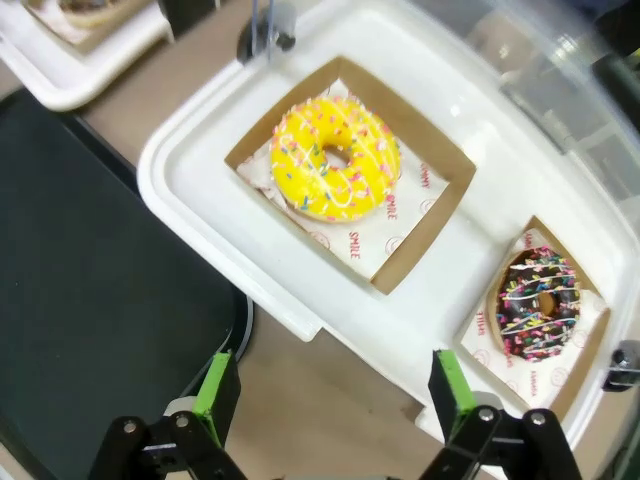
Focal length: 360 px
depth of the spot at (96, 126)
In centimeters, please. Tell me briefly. The range from the camera to the spot at (96, 126) is 27.6 centimeters.
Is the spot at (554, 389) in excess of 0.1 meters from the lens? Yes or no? yes
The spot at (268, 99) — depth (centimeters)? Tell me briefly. The distance from the camera to the spot at (268, 99) is 27.2 centimeters.
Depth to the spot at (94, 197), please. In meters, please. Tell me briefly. The spot at (94, 197) sits 0.271 meters from the camera.
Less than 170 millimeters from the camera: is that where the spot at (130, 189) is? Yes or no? no
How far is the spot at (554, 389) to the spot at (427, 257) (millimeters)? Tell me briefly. The spot at (554, 389) and the spot at (427, 257) are 156 millimeters apart.
